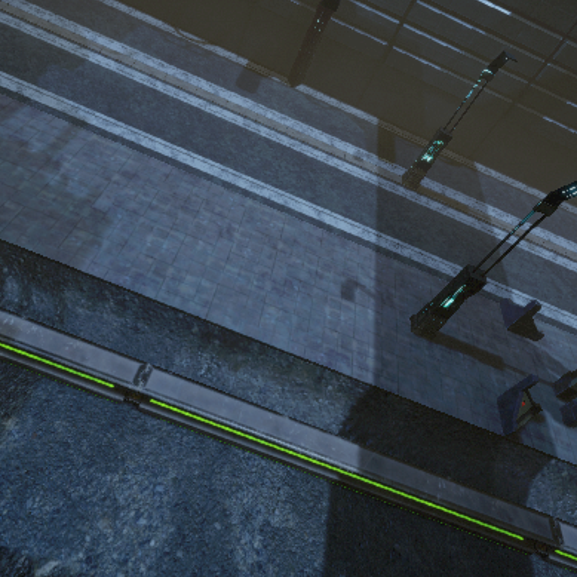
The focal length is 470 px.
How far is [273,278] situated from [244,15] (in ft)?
44.3

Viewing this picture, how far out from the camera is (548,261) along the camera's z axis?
19.2m

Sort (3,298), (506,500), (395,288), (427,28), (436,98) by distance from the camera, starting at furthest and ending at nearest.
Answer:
1. (436,98)
2. (427,28)
3. (395,288)
4. (506,500)
5. (3,298)

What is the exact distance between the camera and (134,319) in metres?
10.9

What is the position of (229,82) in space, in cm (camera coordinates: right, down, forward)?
(-247, -849, 1879)

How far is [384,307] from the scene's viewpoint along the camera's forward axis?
13715 millimetres

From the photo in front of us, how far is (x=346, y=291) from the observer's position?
13518 millimetres

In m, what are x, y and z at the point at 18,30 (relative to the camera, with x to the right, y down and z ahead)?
(-9.48, -9.06, 15.41)

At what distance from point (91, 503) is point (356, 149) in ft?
51.1

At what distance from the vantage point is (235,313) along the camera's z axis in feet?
37.5

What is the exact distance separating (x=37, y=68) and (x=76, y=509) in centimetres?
1329

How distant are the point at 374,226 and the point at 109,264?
8983 mm

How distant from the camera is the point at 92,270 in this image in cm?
1057

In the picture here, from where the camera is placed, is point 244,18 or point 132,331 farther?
point 244,18

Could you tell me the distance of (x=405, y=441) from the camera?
39.7 feet

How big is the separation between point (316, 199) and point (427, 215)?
4.74 m

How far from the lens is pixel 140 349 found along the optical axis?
10829 mm

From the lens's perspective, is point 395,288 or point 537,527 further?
point 395,288

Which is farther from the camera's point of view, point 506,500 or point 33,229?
point 506,500

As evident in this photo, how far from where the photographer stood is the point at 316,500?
1059 cm

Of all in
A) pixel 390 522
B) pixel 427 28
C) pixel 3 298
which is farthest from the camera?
pixel 427 28

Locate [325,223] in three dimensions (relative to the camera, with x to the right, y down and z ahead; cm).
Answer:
(114, -213, 1518)

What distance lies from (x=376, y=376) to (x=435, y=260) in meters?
5.94
